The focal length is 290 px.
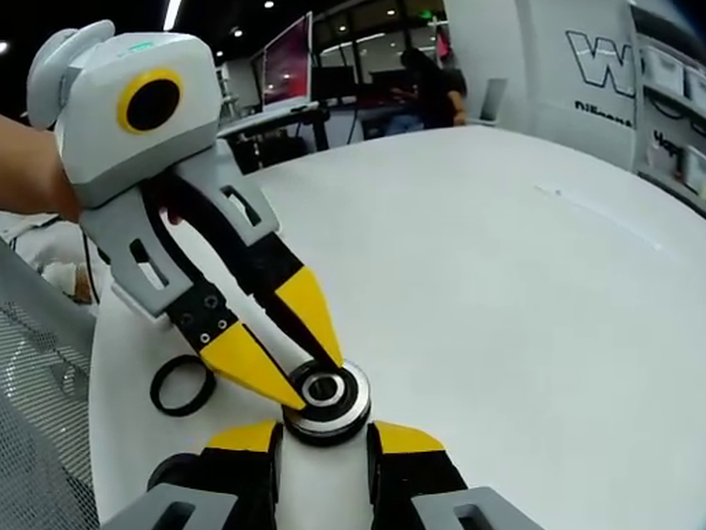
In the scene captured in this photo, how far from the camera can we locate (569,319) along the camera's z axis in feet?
0.541

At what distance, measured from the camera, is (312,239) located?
0.284 m

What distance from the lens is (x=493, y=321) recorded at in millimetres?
174

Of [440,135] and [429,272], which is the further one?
[440,135]

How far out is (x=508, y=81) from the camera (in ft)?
5.610

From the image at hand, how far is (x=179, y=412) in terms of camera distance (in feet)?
0.418

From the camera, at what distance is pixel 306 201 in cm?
37.6

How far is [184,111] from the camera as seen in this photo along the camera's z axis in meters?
0.093

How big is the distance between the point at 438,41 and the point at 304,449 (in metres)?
2.822

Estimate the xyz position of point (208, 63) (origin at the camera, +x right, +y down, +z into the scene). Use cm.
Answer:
(-5.5, -8.3, 8.6)

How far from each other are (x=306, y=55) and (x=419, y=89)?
168.8cm

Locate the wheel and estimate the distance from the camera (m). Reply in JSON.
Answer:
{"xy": [328, 401], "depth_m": 0.118}

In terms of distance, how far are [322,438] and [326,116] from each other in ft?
2.441

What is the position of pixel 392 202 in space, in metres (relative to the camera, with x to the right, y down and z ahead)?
(0.048, -0.076, 0.346)

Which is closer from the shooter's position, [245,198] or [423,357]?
[245,198]

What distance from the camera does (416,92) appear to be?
1.890m

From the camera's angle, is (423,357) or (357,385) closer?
(357,385)

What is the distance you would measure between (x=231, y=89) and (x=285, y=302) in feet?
17.586
